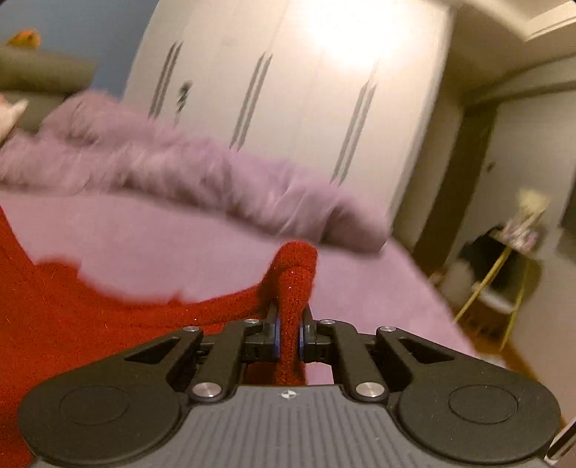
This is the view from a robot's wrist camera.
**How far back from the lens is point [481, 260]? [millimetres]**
~1729 millimetres

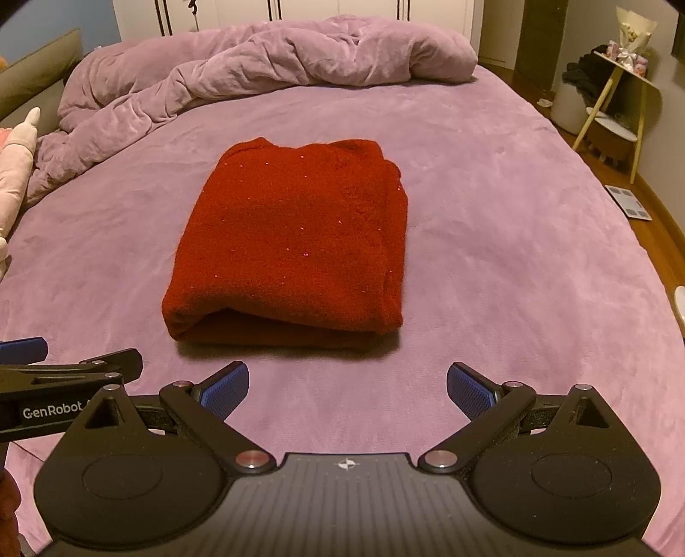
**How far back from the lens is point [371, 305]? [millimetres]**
~253 millimetres

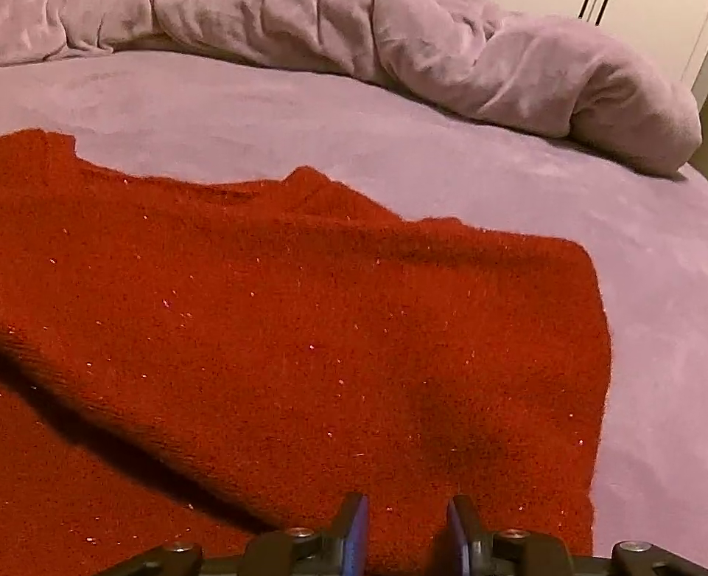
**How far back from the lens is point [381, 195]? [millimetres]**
~398 millimetres

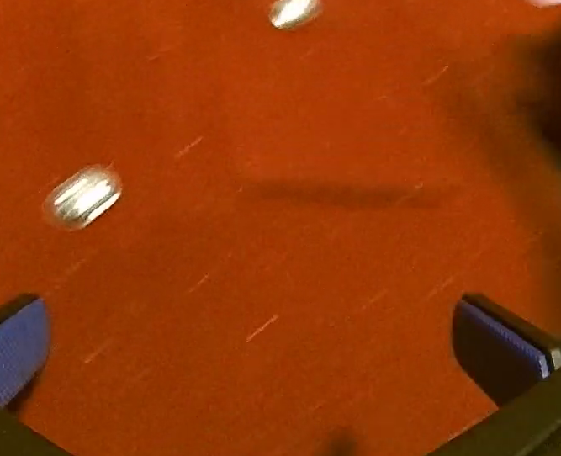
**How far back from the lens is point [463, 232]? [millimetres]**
~275 millimetres

